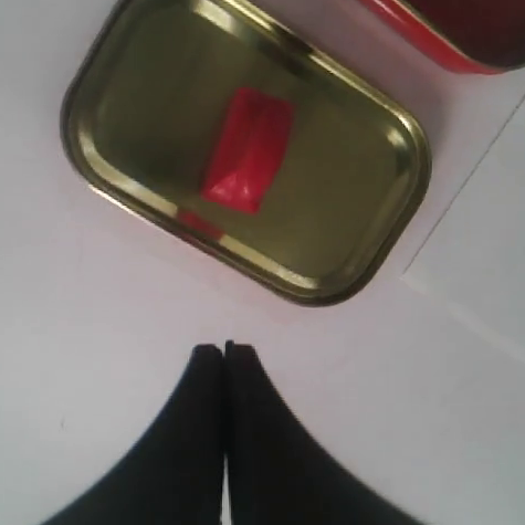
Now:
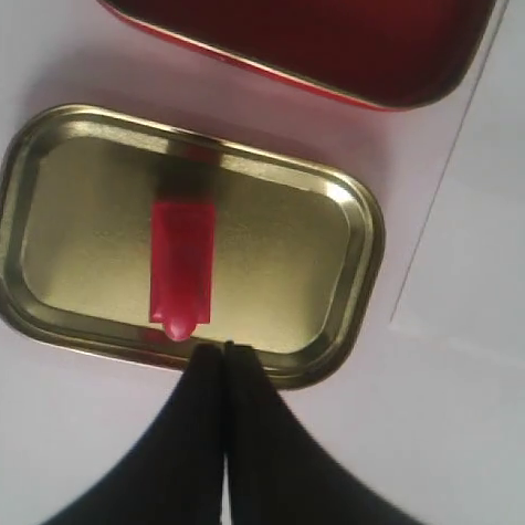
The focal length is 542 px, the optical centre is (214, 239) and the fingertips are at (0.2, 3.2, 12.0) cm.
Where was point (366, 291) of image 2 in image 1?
[393, 236]
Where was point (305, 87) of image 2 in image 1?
[402, 23]
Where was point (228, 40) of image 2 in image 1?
out of view
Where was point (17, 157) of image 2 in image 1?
[124, 6]
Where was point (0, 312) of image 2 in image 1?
[68, 151]
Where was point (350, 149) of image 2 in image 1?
[417, 101]
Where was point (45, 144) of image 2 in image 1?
[151, 4]
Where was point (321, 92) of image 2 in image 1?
[416, 29]
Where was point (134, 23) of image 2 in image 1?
out of view
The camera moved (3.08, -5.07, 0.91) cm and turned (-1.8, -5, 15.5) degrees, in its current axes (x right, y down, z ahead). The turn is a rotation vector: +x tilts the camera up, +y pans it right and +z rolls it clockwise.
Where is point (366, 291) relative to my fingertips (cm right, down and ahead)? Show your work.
Match in image 1: (393, 236)
Lens distortion: small
Without the rotation = (393, 236) rotated by (1.8, 5, -15.5) degrees = (437, 163)
Parallax in y = 163 - 291 = -128 px
Pixels from centre = 163 - 239 = -76 px
Depth = (focal length * move down - pixels from centre * move ahead) / parallax = (542 * (-5.07) - (-76) * 0.91) / (-128) = (-2747.94 - (-69.16)) / (-128) = -2678.78 / (-128) = 20.9 cm
Right of the camera = (x - centre x) * depth / focal length = (366 - 214) * 20.9 / 542 = 5.9 cm
Down from the camera = (y - centre y) * depth / focal length = (291 - 239) * 20.9 / 542 = 2.0 cm
Offset = (right, down, depth) - fingertips = (5.9, 2.0, 20.9) - (0.2, 3.2, 12.0) = (5.7, -1.2, 8.9) cm
Is that point where the fingertips would close? no
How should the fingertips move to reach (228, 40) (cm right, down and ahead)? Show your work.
Match in image 1: out of view, so can't triangulate
Depth by eye ≈ 18.1 cm
Right of the camera = (x - centre x) * depth / focal length = (228 - 214) * 18.1 / 542 = 0.5 cm
Down from the camera = (y - centre y) * depth / focal length = (40 - 239) * 18.1 / 542 = -6.6 cm
Offset = (right, down, depth) - fingertips = (0.5, -6.6, 18.1) - (0.2, 3.2, 12.0) = (0.3, -9.8, 6.1) cm
Is that point where the fingertips would close? no
